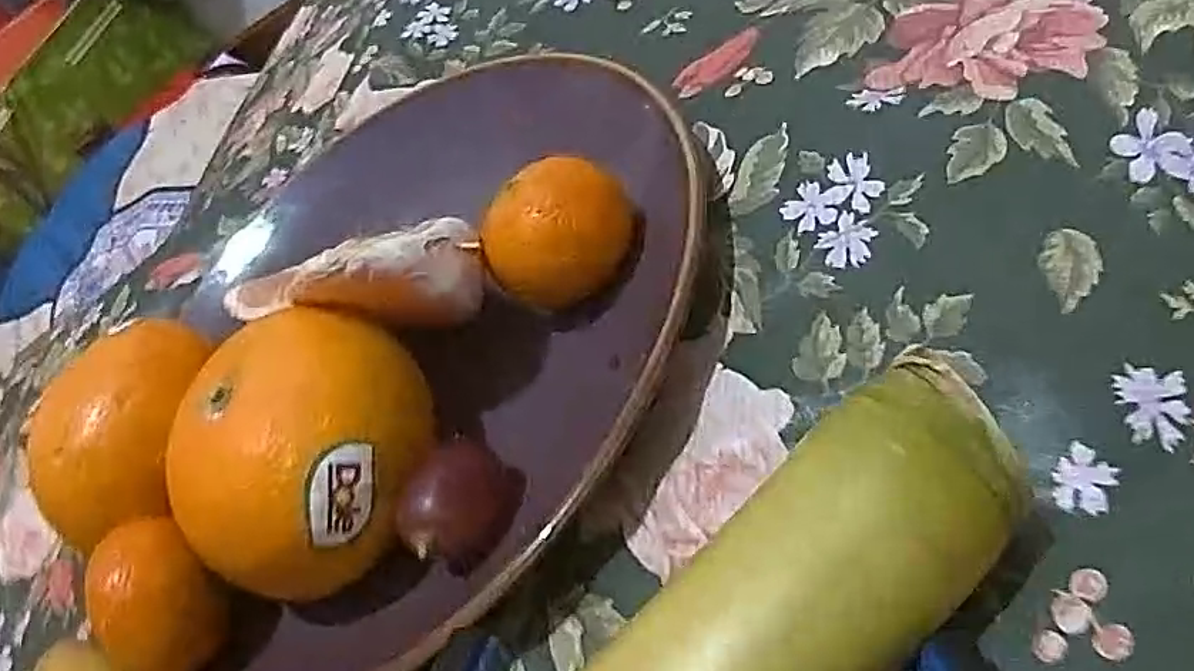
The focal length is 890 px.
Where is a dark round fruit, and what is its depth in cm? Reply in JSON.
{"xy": [453, 506], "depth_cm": 15.4}
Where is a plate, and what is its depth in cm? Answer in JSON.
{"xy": [556, 398], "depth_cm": 17.9}
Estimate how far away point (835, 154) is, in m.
0.183
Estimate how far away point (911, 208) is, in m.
0.169
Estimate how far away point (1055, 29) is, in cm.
18.4
